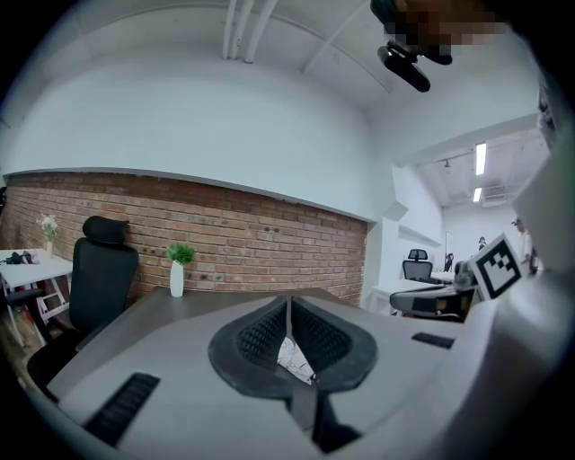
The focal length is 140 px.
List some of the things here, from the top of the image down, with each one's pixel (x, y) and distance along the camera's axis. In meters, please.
- green potted plant: [181, 255], 0.608 m
- white vase: [176, 276], 0.592 m
- white table: [381, 294], 1.036 m

